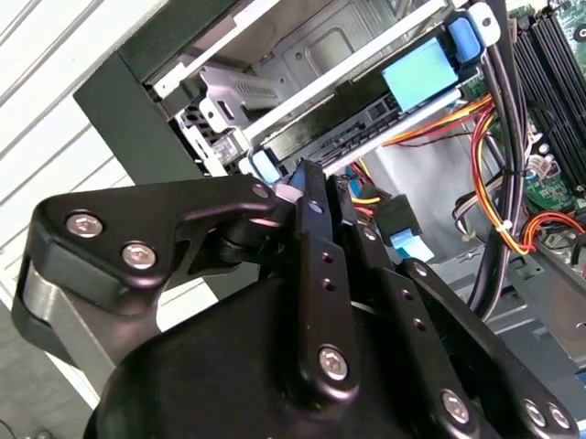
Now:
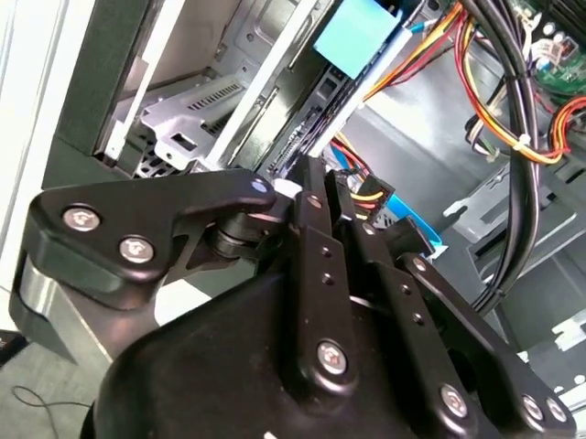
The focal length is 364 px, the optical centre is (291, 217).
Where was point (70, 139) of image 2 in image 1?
[129, 61]
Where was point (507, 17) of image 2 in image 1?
[522, 122]
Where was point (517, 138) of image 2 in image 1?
[502, 221]
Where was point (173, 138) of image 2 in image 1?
[218, 102]
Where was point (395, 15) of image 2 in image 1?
[455, 73]
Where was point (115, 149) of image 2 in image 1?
[166, 88]
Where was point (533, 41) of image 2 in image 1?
[531, 152]
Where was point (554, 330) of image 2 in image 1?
hidden
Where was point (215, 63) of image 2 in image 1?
[258, 66]
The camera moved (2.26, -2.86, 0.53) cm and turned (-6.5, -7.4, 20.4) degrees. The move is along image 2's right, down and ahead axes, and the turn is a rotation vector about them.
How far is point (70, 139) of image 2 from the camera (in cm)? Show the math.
Same point in image 1: (129, 61)
Lens distortion: small
With the camera's turn undone = (129, 61) rotated by (6.5, 7.4, -20.4) degrees = (126, 80)
Disparity in y = 80 - 139 = -59 px
Pixels from centre = 80 - 217 = -137 px
Depth = (focal length × move down - pixels from centre × move ahead) / disparity = (364 × (-2.86) - (-137) × 0.53) / (-59) = (-1041.04 - (-72.61)) / (-59) = -968.43 / (-59) = 16.4 cm
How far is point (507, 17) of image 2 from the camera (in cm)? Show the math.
Same point in image 1: (522, 122)
Lens distortion: small
With the camera's turn undone = (522, 122) rotated by (6.5, 7.4, -20.4) degrees = (543, -31)
Disparity in y = -31 - 17 = -48 px
Pixels from centre = -31 - 217 = -248 px
Depth = (focal length × move down - pixels from centre × move ahead) / disparity = (364 × (-2.86) - (-248) × 0.53) / (-48) = (-1041.04 - (-131.44)) / (-48) = -909.6 / (-48) = 18.9 cm
